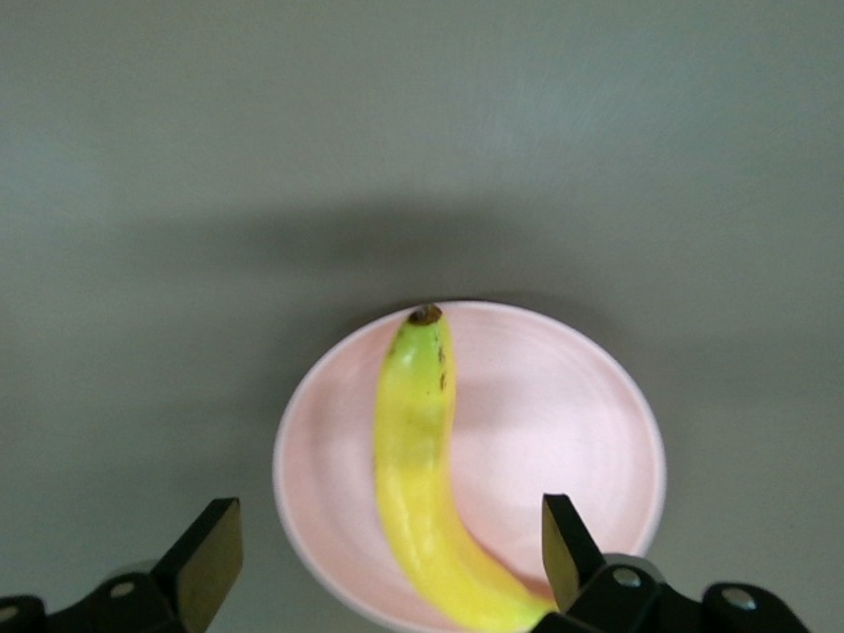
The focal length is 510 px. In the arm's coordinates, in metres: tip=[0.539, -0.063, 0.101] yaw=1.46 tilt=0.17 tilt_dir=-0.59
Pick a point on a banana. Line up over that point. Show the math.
Banana: at (420, 462)
Where the gripper would land: (412, 404)
Gap right in the picture ≈ 0.003 m
Gap up in the picture ≈ -0.033 m
Picture right, in the arm's axes = (cos(yaw), sin(yaw)) = (cos(1.46), sin(1.46)) = (0.111, 0.994)
Picture up, in the arm's axes = (-sin(yaw), cos(yaw)) = (-0.994, 0.111)
Move = gap right × picture right + gap up × picture up = 0.003 × (0.111, 0.994) + (-0.033) × (-0.994, 0.111) = (0.033, -0.001) m
Goal = tip + move = (0.539, -0.063) + (0.033, -0.001) = (0.572, -0.064) m
Distance to move = √(0.033² + (-0.001)²) = 0.033 m
Lined up already (within 0.02 m)? 0.033 ≥ 0.02, so no
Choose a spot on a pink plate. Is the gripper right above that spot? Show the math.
Pink plate: at (567, 422)
Where the gripper would land: (412, 404)
Gap right in the picture ≈ 0.078 m
Gap up in the picture ≈ -0.022 m
Picture right, in the arm's axes = (cos(yaw), sin(yaw)) = (cos(1.46), sin(1.46)) = (0.111, 0.994)
Picture up, in the arm's axes = (-sin(yaw), cos(yaw)) = (-0.994, 0.111)
Move = gap right × picture right + gap up × picture up = 0.078 × (0.111, 0.994) + (-0.022) × (-0.994, 0.111) = (0.031, 0.075) m
Goal = tip + move = (0.539, -0.063) + (0.031, 0.075) = (0.570, 0.012) m
Distance to move = √(0.031² + 0.075²) = 0.081 m
Lined up (within 0.02 m)? 0.081 ≥ 0.02, so no
